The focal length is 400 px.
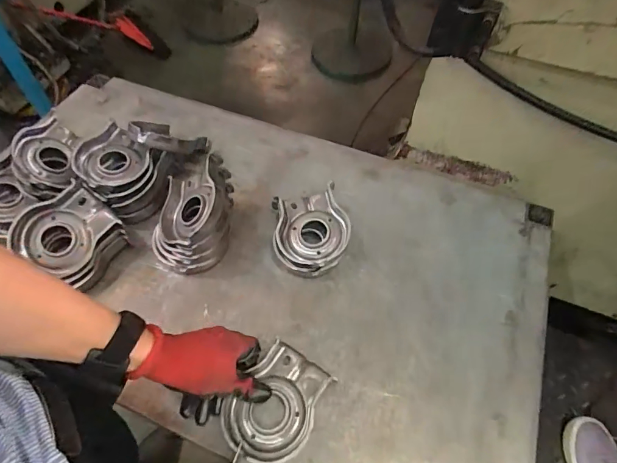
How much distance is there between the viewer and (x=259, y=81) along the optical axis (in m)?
2.421

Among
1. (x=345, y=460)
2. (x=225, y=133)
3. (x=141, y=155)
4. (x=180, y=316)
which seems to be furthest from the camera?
(x=225, y=133)

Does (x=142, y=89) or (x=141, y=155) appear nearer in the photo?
(x=141, y=155)

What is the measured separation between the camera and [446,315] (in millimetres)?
542

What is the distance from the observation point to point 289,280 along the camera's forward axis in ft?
1.847

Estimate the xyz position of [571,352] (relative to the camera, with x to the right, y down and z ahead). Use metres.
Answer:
(0.649, 0.297, 0.983)

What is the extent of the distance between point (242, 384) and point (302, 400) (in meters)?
0.075

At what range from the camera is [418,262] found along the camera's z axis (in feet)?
1.929

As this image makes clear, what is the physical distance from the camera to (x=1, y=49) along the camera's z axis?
3.842 feet

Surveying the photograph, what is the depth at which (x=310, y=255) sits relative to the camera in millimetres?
558

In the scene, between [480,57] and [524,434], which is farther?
[480,57]

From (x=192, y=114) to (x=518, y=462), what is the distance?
72.9cm

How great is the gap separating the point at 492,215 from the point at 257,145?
42.0cm

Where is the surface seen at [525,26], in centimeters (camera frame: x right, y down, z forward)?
(26.5, -25.0, 48.0)

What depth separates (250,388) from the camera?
439 mm

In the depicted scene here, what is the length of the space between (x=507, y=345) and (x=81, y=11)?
9.051 feet

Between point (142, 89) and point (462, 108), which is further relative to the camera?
point (142, 89)

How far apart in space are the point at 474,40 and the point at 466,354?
1.328ft

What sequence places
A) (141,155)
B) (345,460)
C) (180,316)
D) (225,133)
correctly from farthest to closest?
1. (225,133)
2. (141,155)
3. (180,316)
4. (345,460)

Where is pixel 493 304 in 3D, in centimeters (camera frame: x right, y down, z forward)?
(25.3, 10.0, 54.7)

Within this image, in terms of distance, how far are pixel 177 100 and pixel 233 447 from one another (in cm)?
62.5

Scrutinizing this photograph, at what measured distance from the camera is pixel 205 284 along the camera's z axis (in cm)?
55.6

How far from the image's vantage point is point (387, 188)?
659 mm
